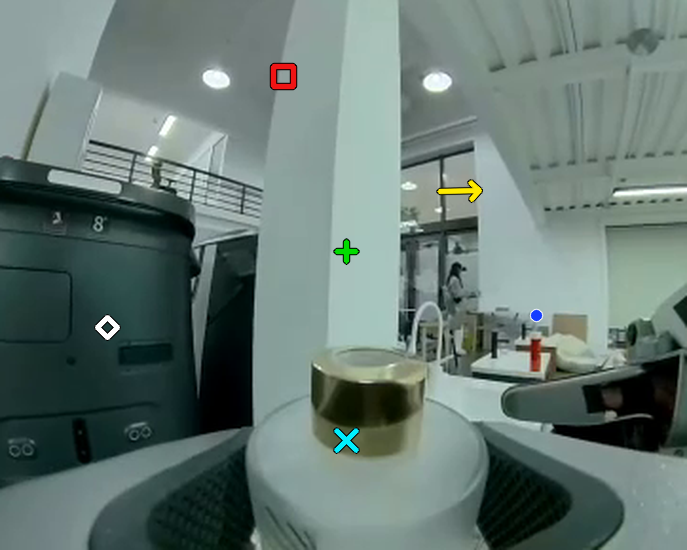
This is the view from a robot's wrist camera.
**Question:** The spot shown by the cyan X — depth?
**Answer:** 6.3 cm.

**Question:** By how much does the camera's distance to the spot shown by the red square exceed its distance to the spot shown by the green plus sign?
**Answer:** 17.2 cm.

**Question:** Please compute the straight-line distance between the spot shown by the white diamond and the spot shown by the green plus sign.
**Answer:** 47.7 cm.

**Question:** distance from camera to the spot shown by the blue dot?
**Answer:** 470.4 cm.

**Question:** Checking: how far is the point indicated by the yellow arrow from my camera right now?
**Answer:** 535.9 cm.

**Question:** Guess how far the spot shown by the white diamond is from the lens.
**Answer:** 46.5 cm.

